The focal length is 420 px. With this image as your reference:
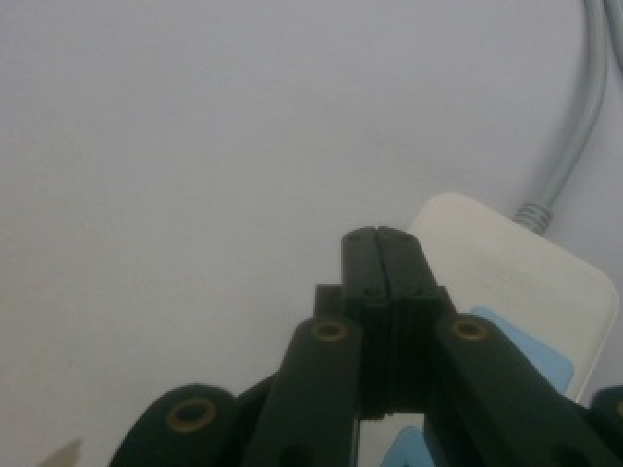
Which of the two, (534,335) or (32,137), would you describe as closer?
(534,335)

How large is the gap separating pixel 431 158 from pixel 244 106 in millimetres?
91

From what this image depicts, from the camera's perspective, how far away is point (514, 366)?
0.06 m

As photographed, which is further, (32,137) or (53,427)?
(32,137)

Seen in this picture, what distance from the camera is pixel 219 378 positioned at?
159 millimetres

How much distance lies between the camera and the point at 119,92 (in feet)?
0.70

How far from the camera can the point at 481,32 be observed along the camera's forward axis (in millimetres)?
208

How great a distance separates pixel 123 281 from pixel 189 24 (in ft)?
0.46

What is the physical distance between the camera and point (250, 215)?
183 mm

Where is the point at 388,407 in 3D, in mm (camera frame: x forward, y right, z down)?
(81, 15, 34)

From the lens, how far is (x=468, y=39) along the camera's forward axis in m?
0.21

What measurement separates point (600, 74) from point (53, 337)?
25.5cm

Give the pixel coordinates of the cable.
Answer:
(596, 107)

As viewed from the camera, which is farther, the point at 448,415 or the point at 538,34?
the point at 538,34

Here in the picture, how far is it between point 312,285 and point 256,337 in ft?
0.10

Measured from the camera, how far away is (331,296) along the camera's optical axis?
0.299 feet

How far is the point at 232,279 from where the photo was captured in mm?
173

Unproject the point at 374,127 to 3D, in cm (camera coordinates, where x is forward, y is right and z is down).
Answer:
(19.3, 2.9, -4.9)
